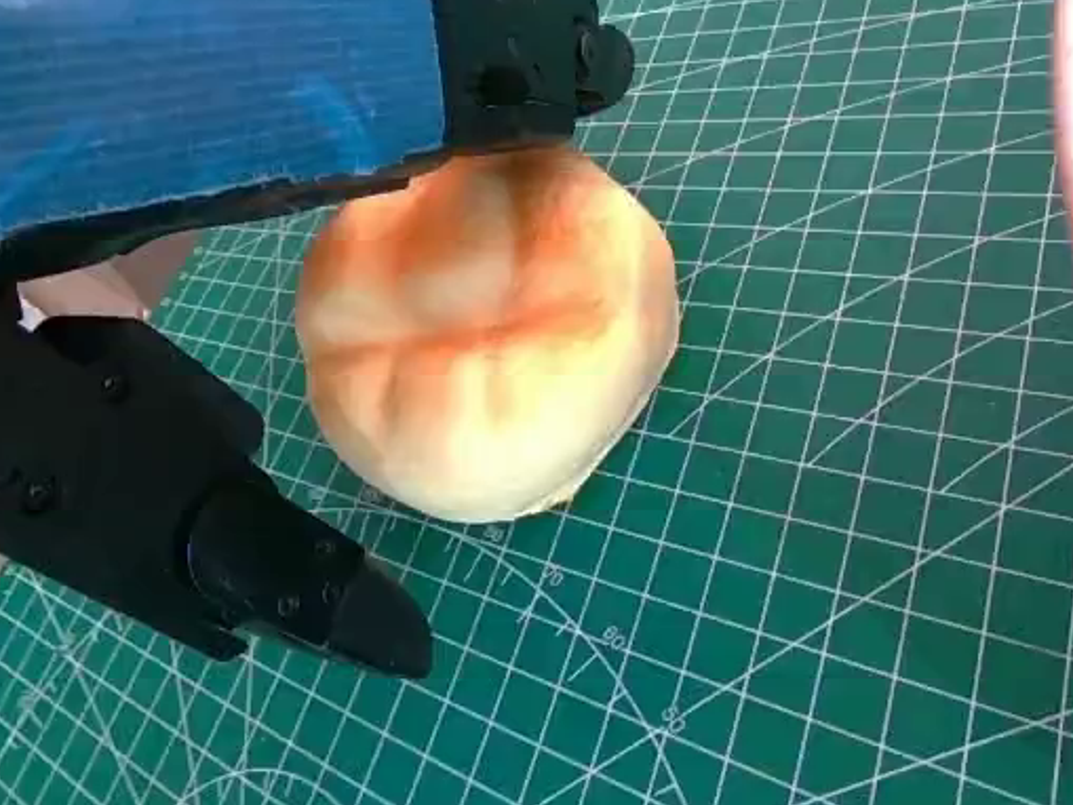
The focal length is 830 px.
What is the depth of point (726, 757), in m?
0.125
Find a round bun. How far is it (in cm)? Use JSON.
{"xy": [488, 334], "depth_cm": 14.0}
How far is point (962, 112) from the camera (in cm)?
16.3
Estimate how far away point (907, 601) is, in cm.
12.4
